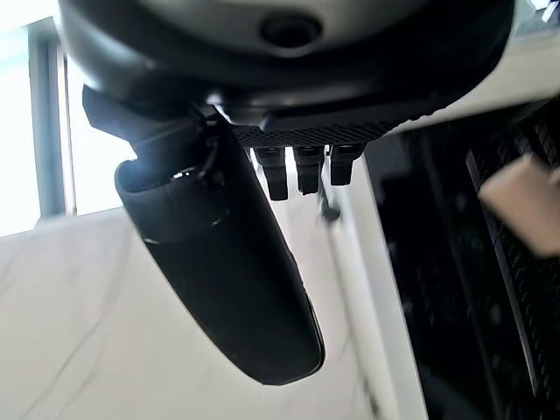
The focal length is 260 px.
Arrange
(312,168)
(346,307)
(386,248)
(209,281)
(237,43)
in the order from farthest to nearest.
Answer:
(346,307) > (386,248) > (312,168) > (209,281) > (237,43)

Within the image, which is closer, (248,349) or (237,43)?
(237,43)

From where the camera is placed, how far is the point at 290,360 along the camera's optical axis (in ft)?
0.276

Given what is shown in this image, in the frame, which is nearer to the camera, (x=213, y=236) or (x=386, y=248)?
(x=213, y=236)

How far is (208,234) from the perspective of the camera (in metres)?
0.064

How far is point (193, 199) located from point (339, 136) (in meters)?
0.049

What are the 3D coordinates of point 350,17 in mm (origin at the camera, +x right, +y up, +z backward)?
(12, 35, -45)

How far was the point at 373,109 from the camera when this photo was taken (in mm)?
59

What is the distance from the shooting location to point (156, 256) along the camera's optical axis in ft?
0.219

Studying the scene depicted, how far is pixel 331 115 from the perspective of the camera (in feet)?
0.199

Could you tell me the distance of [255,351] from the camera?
0.081 m

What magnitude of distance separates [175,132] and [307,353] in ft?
0.246

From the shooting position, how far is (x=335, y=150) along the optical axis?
0.433ft

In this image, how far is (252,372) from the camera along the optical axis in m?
0.086

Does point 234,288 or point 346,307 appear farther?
point 346,307

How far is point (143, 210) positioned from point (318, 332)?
67mm

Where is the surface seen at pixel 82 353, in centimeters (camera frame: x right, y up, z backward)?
(-70.7, -48.2, -95.2)

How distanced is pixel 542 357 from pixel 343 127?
1.887 ft

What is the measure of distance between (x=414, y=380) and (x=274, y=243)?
1.414 ft

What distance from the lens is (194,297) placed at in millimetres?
72

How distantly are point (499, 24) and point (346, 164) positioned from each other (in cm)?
10.0

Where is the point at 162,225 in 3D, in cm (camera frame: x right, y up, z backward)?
(-2.8, -0.1, -6.3)

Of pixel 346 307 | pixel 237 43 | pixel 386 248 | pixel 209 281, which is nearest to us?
pixel 237 43
